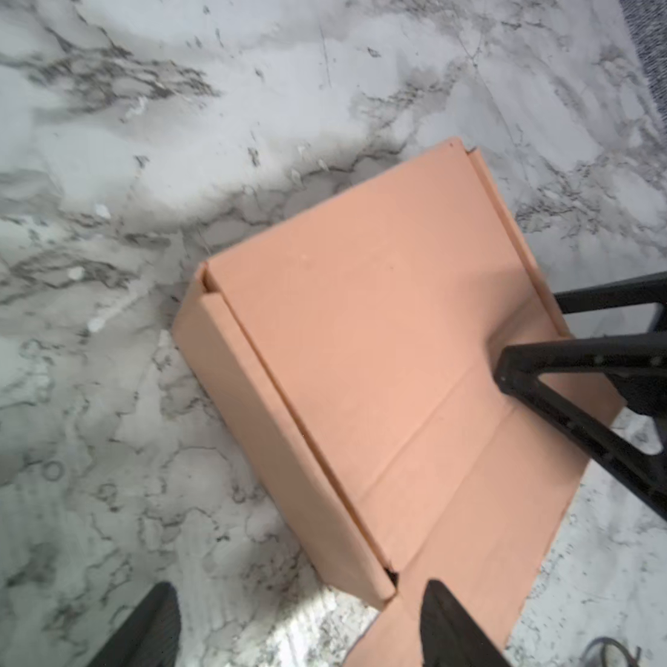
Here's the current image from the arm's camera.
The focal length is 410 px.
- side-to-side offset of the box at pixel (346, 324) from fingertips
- 0.6 inches right
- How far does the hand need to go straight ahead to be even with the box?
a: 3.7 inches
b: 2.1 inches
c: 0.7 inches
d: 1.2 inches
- b
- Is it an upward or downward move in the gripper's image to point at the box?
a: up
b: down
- a
